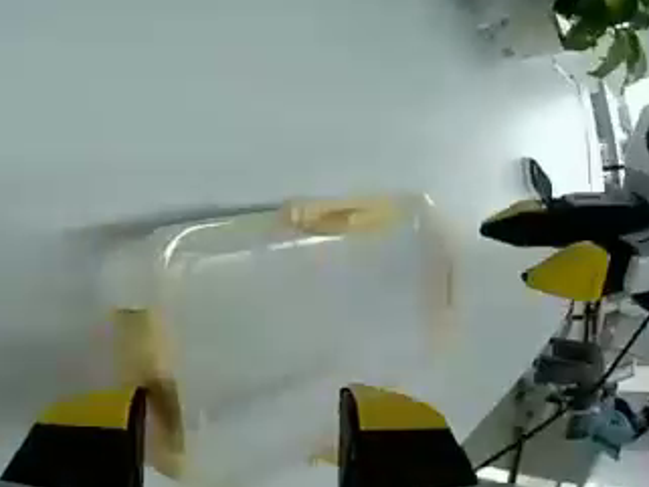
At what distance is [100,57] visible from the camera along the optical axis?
16.9cm

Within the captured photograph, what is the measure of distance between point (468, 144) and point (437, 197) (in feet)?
0.317

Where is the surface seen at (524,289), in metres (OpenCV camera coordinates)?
(0.283, 0.071, 0.553)

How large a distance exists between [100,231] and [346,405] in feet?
0.436

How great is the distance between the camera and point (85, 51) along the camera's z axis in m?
0.164

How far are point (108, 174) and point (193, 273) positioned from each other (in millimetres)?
64

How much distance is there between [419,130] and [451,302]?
0.161m

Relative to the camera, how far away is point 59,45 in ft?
0.506

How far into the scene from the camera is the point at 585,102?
1162mm

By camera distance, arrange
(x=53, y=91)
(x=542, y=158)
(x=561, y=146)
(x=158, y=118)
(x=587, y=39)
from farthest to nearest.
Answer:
(x=561, y=146) → (x=542, y=158) → (x=587, y=39) → (x=158, y=118) → (x=53, y=91)

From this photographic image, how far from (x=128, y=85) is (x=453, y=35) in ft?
1.283

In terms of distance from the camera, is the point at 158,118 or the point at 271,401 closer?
the point at 158,118

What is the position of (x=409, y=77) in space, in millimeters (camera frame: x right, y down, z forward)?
(80, -144, 356)

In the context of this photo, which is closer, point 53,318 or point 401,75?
point 53,318

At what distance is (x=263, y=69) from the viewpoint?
240 millimetres

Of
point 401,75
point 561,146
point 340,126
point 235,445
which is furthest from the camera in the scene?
point 561,146

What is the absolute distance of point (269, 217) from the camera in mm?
241

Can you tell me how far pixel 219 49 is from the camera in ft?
0.716

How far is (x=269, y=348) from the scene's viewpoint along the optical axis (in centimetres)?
24.0

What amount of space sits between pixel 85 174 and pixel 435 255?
29.3cm

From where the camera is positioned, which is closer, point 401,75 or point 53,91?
point 53,91

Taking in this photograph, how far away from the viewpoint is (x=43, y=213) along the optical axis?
0.507 ft

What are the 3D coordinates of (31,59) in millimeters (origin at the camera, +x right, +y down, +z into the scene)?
(-129, -81, 145)
